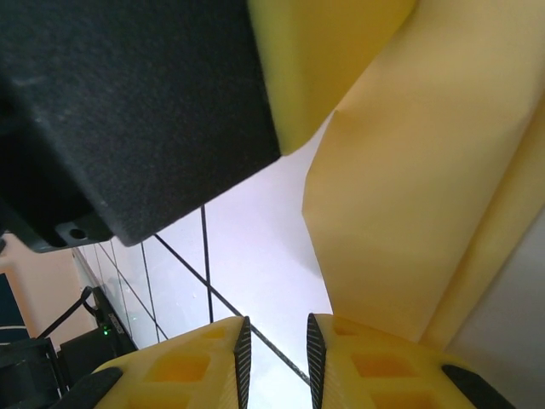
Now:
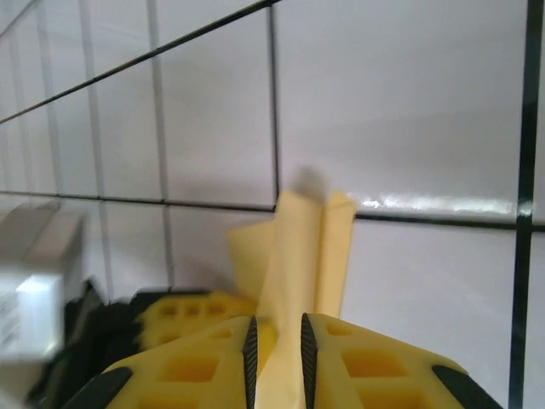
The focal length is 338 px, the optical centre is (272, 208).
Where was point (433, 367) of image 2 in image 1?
on the gripper
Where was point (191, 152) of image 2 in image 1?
out of view
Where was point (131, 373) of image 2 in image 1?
on the gripper
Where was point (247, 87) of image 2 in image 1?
out of view
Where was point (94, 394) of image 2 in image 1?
on the gripper
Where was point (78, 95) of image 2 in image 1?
out of view
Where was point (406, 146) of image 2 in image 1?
out of view
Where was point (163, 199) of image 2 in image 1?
out of view
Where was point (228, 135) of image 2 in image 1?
out of view
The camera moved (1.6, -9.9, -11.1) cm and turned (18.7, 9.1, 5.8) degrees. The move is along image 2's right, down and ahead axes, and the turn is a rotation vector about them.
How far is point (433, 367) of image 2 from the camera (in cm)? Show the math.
Same point in image 1: it moves with the camera, so can't triangulate
Estimated depth: about 6.1 cm
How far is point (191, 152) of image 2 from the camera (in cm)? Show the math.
Same point in image 1: out of view, so can't triangulate
Estimated depth: about 20.7 cm
